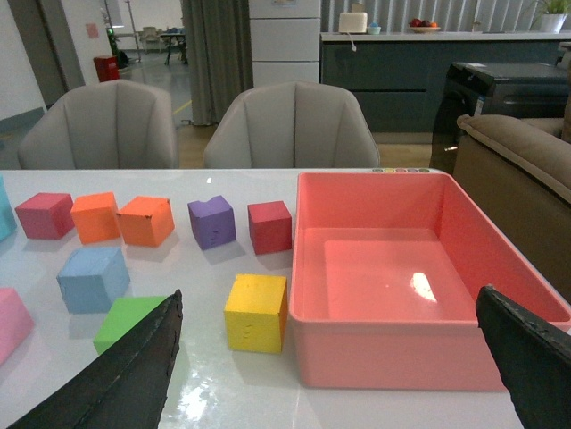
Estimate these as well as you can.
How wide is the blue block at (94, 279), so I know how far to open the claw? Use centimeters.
Approx. 9.2cm.
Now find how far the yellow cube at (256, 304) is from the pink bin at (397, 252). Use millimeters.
Approx. 281mm.
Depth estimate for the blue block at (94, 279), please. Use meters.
Approx. 0.432m.
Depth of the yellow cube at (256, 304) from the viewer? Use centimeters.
Approx. 38.0cm.
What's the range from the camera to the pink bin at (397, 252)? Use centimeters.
Approx. 56.4cm.
